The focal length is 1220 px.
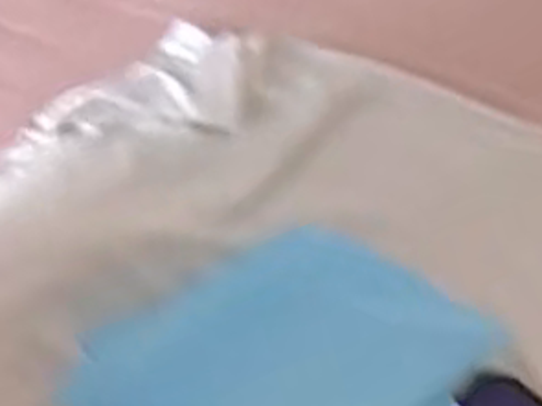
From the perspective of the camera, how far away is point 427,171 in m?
0.499

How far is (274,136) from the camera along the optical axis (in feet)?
1.711

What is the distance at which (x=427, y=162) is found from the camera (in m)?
0.503

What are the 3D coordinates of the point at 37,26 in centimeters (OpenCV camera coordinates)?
(-12.2, -9.2, 64.3)

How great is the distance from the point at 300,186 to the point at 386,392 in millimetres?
123

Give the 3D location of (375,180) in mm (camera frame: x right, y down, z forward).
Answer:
(43, -9, 496)

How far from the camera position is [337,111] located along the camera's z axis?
53.7cm

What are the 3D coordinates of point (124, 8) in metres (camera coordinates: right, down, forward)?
(-0.079, -0.104, 0.658)

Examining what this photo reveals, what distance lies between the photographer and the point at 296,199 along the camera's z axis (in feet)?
1.602

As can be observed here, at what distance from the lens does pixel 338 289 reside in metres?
0.440

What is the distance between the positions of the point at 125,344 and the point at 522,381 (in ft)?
0.449

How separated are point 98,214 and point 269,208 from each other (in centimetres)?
6.9

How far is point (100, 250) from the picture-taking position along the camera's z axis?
1.460 feet

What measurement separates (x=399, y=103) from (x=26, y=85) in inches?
7.19

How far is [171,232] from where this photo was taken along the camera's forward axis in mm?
459

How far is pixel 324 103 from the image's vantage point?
0.541 m
